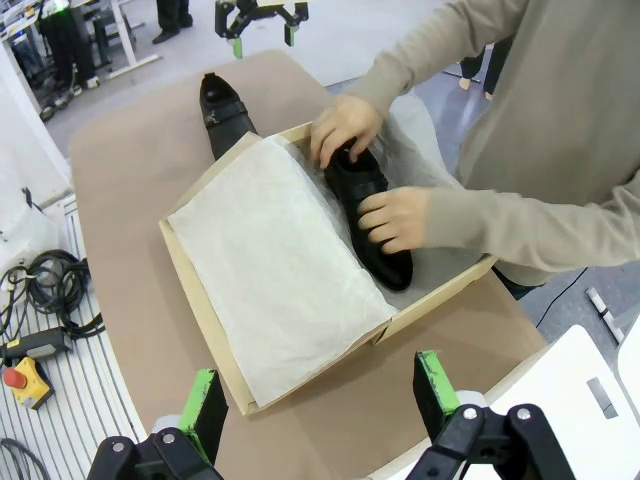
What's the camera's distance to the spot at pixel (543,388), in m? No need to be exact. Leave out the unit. 0.34
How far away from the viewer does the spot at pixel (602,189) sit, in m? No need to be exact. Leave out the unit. 0.37
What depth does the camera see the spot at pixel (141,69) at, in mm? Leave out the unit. 2273
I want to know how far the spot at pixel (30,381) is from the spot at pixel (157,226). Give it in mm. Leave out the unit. 398
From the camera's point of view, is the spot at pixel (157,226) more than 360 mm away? Yes
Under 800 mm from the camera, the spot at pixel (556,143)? Yes
